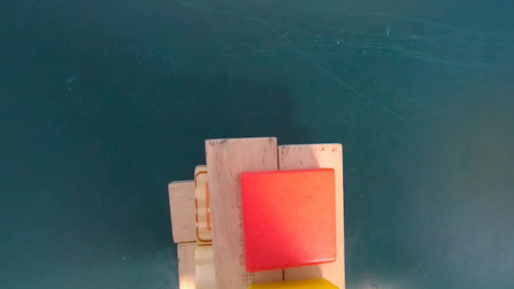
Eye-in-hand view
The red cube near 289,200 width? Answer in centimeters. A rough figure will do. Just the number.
3

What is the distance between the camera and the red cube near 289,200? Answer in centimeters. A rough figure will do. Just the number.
10

